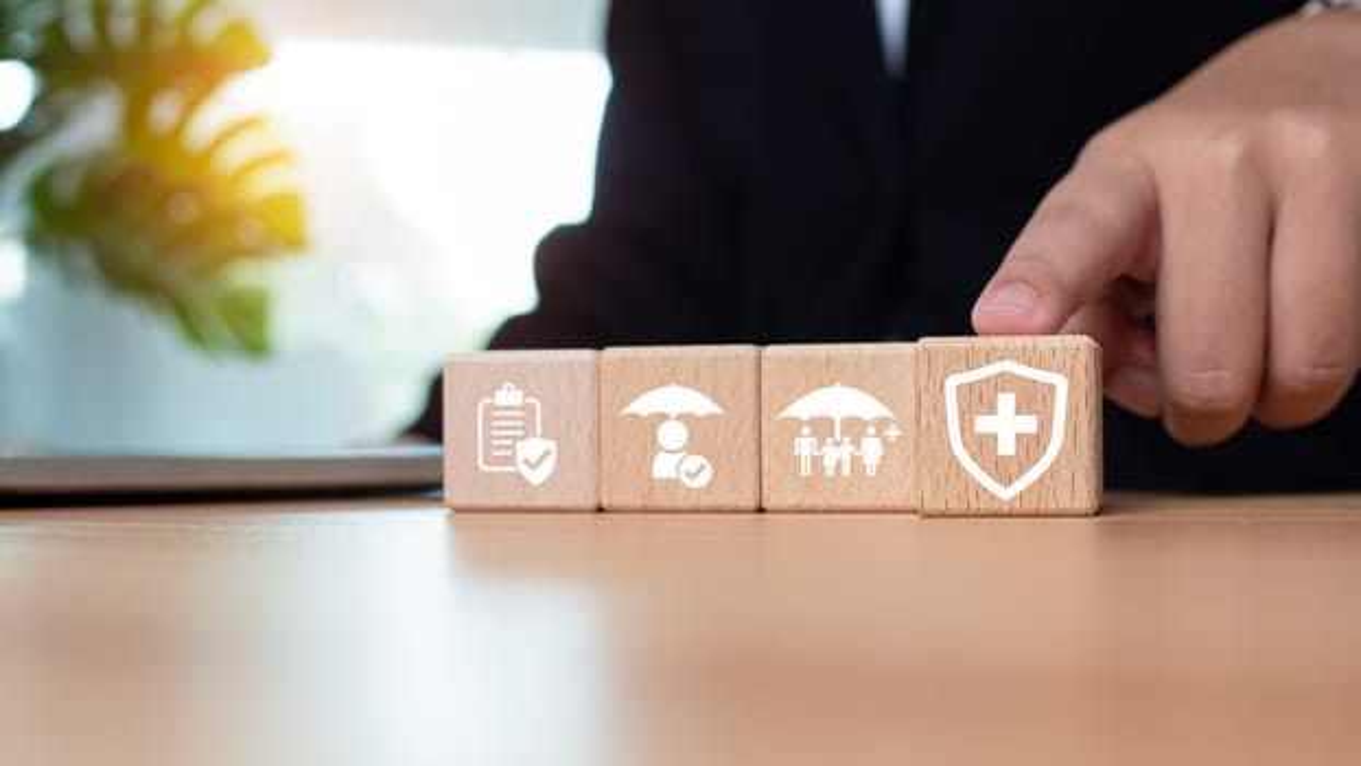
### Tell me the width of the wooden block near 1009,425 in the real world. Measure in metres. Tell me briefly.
Maybe 0.030 m.

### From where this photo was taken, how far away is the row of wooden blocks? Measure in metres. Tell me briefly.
0.384 m from the camera.

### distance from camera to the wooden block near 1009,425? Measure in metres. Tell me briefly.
The camera is 0.366 m from the wooden block near 1009,425.

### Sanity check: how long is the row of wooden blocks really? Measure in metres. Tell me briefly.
Maybe 0.115 m.

